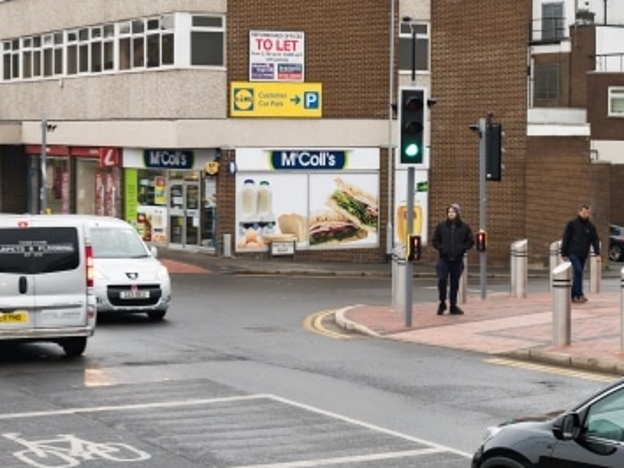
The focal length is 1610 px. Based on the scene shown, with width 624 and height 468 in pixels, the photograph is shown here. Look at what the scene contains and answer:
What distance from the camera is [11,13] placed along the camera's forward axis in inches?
2291

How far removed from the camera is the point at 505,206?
48335mm

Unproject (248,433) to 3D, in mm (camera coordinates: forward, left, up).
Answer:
(15693, 615, -1941)

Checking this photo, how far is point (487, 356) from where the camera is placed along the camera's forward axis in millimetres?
22619

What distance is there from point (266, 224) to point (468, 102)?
782 cm

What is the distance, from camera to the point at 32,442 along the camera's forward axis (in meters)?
15.1

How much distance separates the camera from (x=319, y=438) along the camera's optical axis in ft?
50.4

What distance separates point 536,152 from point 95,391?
3344cm

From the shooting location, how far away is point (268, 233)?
45.3 m

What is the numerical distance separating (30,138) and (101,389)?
3822 cm

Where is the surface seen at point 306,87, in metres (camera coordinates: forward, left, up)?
(46.19, 0.17, 4.18)

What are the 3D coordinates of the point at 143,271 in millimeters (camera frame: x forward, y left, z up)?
(26587, 2790, -625)

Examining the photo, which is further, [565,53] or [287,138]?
[565,53]

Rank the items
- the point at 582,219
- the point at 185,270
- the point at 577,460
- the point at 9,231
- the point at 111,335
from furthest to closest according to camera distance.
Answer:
1. the point at 185,270
2. the point at 582,219
3. the point at 111,335
4. the point at 9,231
5. the point at 577,460

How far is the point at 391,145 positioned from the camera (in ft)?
154

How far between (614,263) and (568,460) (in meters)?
41.5

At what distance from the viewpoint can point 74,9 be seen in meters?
52.1

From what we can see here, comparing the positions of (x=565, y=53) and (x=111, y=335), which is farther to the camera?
(x=565, y=53)

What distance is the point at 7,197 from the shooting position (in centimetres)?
6042

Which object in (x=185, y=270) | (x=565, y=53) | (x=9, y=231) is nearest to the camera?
(x=9, y=231)

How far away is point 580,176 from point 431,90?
18.0ft

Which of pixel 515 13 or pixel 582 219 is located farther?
pixel 515 13

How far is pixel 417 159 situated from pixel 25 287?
7.07 m
